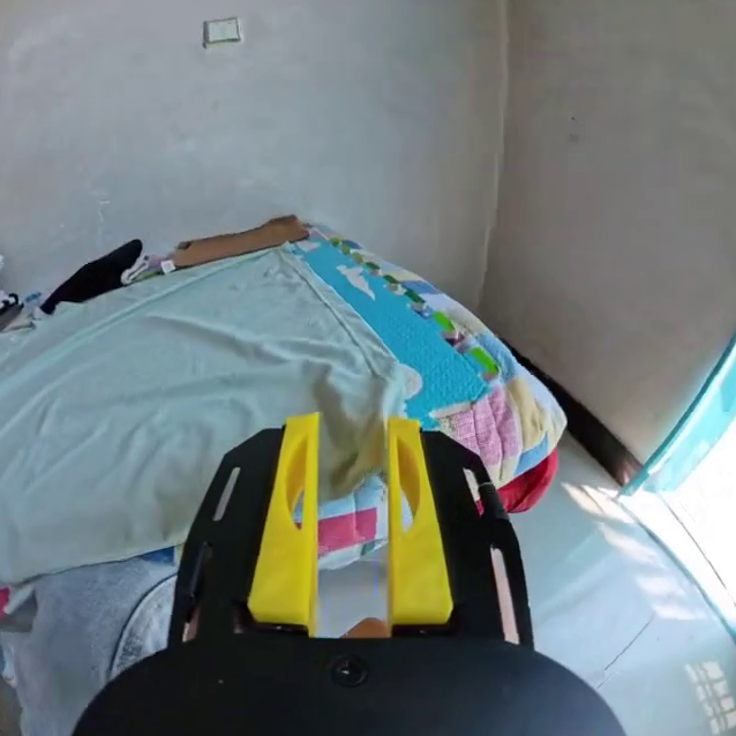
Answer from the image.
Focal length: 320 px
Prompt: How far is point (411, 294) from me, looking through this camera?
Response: 67 centimeters.

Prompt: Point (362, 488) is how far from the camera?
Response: 33 centimeters.

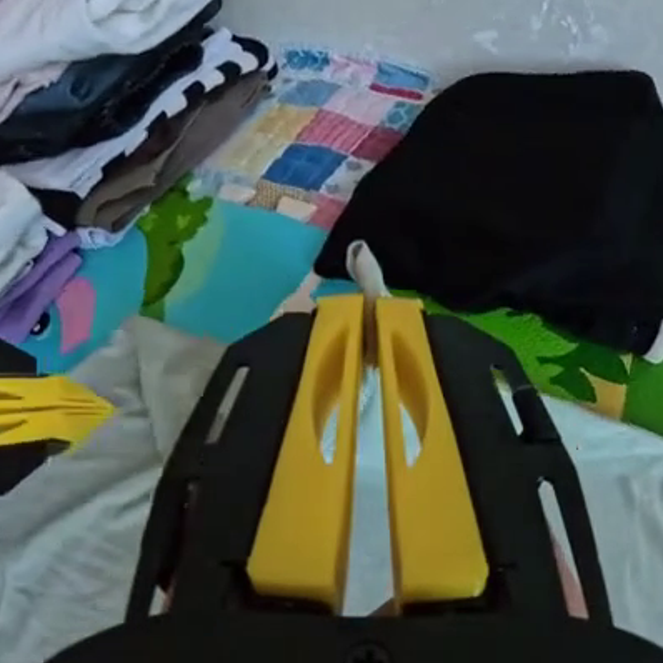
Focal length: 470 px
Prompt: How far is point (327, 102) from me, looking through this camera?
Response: 70 centimeters.

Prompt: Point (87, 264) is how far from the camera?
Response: 56 centimeters.

